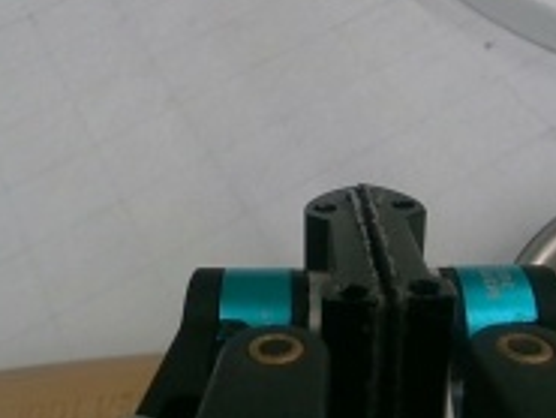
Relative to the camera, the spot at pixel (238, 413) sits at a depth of 0.060 metres.
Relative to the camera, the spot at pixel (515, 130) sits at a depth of 0.149 metres.
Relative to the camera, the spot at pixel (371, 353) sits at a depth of 0.074 metres.
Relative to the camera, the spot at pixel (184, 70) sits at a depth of 0.174 metres.
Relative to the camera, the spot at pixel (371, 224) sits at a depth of 0.091 metres.
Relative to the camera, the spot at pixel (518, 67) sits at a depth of 0.159 metres.
